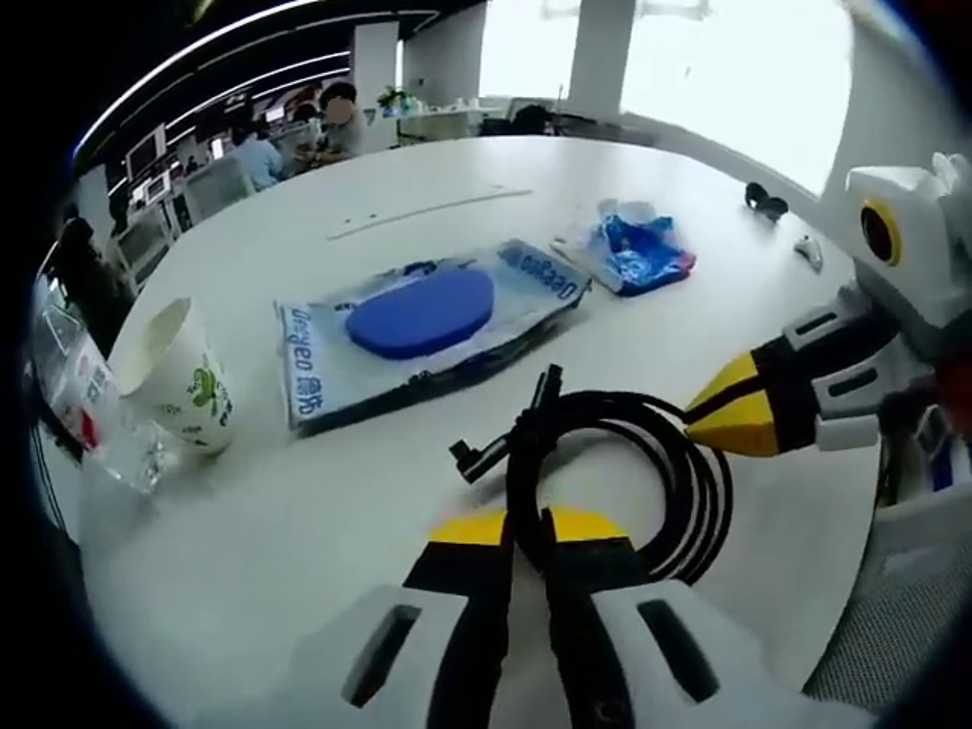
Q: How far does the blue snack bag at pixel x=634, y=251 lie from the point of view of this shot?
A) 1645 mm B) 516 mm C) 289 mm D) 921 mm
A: C)
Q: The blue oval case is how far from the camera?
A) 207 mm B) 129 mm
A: A)
